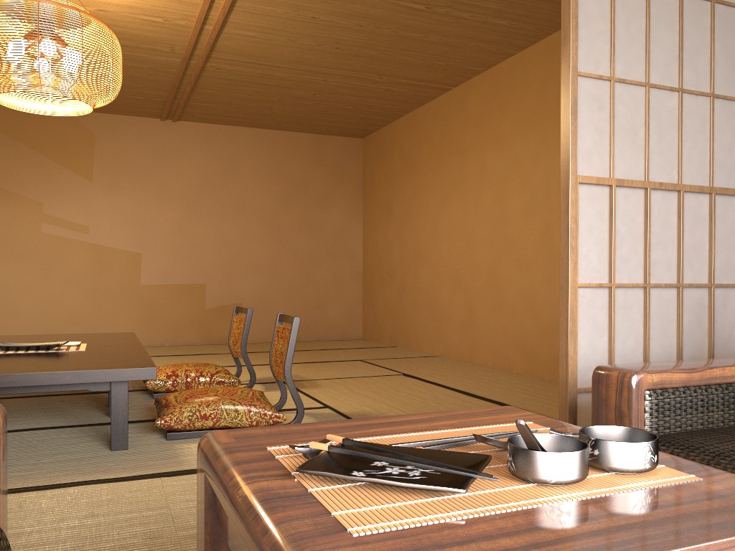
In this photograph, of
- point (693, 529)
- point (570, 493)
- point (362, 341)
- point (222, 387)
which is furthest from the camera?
point (362, 341)

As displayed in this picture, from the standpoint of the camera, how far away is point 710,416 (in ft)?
4.53

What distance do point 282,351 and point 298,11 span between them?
234cm

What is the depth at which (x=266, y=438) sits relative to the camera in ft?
2.79

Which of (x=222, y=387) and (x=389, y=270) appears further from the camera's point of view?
(x=389, y=270)

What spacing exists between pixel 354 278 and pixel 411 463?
723cm

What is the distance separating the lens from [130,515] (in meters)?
1.93

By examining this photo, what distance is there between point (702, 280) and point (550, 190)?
4.96 ft

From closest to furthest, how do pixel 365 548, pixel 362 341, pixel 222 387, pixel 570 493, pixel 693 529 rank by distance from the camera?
pixel 365 548, pixel 693 529, pixel 570 493, pixel 222 387, pixel 362 341

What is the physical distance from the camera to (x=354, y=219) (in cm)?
787

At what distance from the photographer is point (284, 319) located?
11.0 feet

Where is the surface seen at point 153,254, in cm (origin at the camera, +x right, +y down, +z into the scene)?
(-234, -37, 697)

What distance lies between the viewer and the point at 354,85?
5787 mm

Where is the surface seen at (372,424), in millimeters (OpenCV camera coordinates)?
(7, 200, 936)

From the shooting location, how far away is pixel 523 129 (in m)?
4.89

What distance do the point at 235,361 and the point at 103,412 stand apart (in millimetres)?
1164

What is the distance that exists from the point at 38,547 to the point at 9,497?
49cm

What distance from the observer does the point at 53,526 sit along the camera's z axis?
1845mm

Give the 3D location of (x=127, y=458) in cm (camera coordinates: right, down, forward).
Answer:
(-96, 68, 255)

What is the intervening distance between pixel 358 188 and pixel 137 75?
3085 mm

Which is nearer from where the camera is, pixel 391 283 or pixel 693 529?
pixel 693 529

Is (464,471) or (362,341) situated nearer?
(464,471)

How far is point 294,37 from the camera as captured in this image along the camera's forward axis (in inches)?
183
